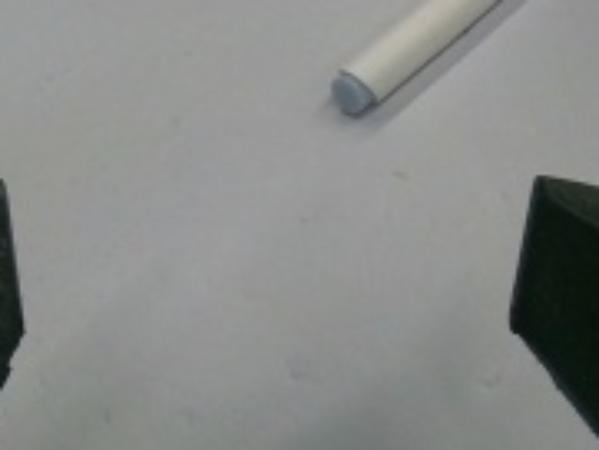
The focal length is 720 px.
the surface at column 114, row 163 depth ... 19.0 centimeters
range to the surface at column 47, row 28 ... 23.4 centimeters
the surface at column 130, row 167 depth from viewpoint ... 18.8 centimeters
closer to viewer the surface at column 325, row 163 vs the surface at column 316, row 402 ... The surface at column 316, row 402
real distance the surface at column 114, row 163 to the surface at column 398, row 94 ... 7.8 centimeters
